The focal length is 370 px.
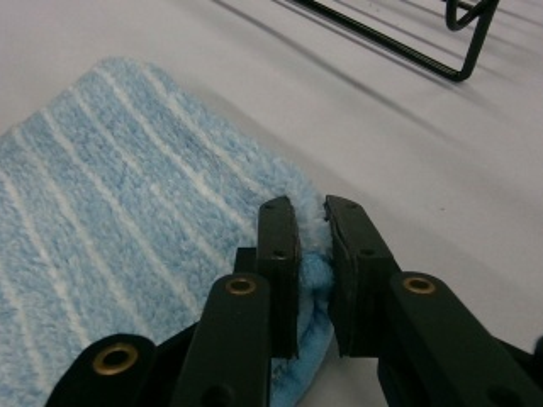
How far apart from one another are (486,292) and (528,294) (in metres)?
0.012

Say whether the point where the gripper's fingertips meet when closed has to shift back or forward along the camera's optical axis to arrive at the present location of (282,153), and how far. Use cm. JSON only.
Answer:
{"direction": "forward", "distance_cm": 3.8}

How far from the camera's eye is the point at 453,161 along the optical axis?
0.135 metres

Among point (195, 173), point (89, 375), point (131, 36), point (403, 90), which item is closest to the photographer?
point (89, 375)

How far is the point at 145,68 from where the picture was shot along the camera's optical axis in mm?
147

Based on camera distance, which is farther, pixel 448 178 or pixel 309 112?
pixel 309 112

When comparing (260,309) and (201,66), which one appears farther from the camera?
(201,66)

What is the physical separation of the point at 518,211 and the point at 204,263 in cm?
10.4

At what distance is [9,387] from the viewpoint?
8.6 centimetres

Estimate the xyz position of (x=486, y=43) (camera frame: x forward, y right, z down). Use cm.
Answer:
(16.0, 9.5, -7.1)

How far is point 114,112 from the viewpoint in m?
0.136

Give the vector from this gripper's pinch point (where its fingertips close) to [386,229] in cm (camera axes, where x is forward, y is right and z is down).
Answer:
(1.4, 2.9, 0.3)

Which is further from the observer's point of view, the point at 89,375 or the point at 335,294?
the point at 335,294

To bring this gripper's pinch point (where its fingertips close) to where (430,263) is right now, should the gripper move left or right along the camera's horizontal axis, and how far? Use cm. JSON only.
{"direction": "right", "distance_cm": 4.1}

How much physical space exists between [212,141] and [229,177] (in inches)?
0.68

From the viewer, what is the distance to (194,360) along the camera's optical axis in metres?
0.052

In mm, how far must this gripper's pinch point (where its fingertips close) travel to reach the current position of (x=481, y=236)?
59

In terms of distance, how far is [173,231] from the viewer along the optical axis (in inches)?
3.91

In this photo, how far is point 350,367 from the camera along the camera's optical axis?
0.349ft

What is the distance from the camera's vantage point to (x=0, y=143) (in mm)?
140

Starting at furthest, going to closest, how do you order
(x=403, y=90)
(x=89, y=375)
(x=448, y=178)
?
1. (x=403, y=90)
2. (x=448, y=178)
3. (x=89, y=375)

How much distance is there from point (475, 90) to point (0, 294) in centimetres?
17.8

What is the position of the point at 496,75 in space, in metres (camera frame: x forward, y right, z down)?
(0.151, 0.093, -0.053)

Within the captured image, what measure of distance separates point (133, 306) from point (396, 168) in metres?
0.101

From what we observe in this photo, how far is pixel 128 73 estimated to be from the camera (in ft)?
0.476

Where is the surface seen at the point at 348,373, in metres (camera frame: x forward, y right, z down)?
(0.106, 0.022, 0.049)

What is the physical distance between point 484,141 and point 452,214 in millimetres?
34
